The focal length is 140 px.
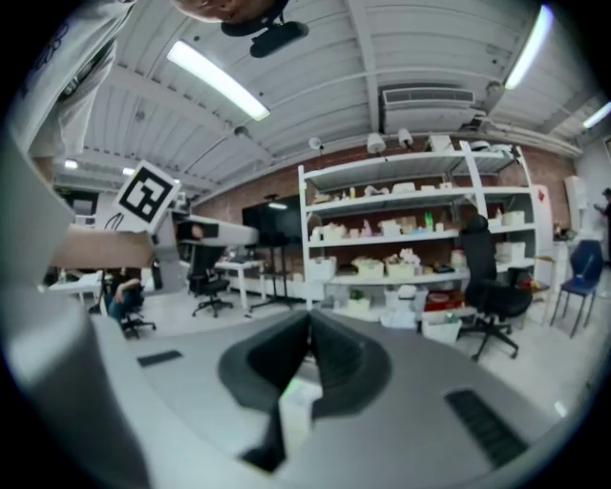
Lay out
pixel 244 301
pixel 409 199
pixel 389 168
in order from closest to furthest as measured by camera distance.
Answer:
pixel 409 199 < pixel 389 168 < pixel 244 301

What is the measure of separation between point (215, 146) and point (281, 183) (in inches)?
55.35

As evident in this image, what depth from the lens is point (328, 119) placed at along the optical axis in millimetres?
1785

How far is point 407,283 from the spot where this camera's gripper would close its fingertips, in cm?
145.3

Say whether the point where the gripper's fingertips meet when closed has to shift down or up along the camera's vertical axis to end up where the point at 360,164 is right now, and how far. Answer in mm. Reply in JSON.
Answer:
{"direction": "up", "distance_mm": 860}

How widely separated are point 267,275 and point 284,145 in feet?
7.570

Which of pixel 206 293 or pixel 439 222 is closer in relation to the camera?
pixel 439 222

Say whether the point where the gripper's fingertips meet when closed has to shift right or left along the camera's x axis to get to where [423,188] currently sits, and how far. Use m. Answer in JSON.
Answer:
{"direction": "right", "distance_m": 1.119}

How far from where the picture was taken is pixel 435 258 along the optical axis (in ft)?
4.989

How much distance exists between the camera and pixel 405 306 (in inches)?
45.63

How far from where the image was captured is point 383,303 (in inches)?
61.83

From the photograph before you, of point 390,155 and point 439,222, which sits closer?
point 439,222

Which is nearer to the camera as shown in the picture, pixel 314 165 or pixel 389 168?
pixel 389 168

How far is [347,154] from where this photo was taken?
204.8 centimetres

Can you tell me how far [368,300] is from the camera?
4.697 ft

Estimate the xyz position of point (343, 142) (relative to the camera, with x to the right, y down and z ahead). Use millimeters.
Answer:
(516, -1504, 1939)

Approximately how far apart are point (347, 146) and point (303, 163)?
2.635 ft

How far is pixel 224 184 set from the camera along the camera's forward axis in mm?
3271

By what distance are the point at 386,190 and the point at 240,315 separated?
253.4 cm

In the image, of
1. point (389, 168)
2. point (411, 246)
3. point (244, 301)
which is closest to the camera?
point (389, 168)

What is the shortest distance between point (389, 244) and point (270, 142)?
257.3cm

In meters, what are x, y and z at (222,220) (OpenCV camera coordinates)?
(-2.168, -0.496, 3.242)

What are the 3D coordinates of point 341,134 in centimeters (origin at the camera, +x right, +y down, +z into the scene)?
(54.3, -182.5, 211.4)

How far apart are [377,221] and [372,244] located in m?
0.323

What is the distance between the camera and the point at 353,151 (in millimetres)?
2007

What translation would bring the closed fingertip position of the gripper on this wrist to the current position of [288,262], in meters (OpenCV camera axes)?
(-0.360, 0.336, 2.367)

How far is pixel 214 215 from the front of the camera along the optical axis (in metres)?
3.416
